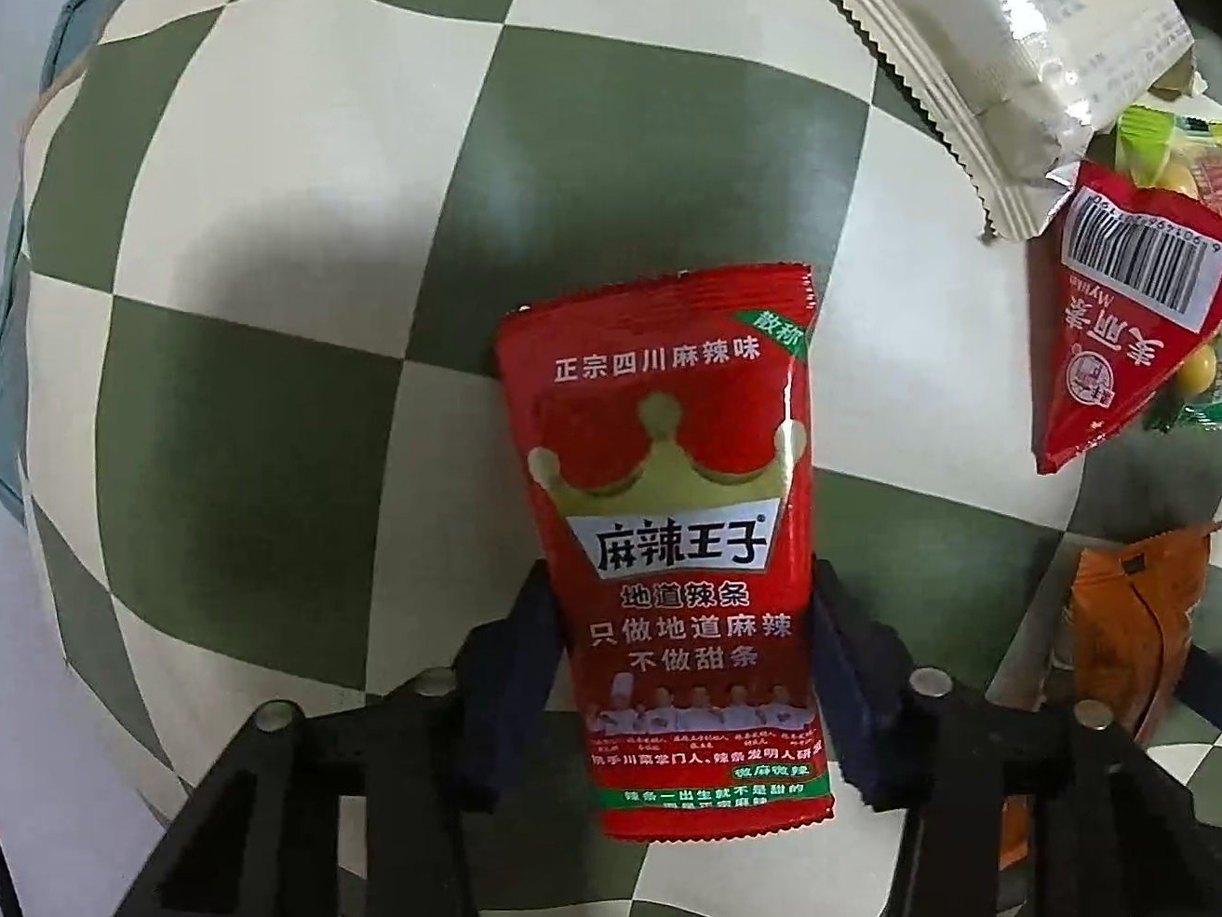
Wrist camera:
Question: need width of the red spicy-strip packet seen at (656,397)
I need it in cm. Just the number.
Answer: 4.9

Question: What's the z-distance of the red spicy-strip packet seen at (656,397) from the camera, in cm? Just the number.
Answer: 9.7

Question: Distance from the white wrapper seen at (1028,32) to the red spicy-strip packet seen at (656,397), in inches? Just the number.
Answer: 4.7

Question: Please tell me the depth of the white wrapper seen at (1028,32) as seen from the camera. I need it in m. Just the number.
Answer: 0.090

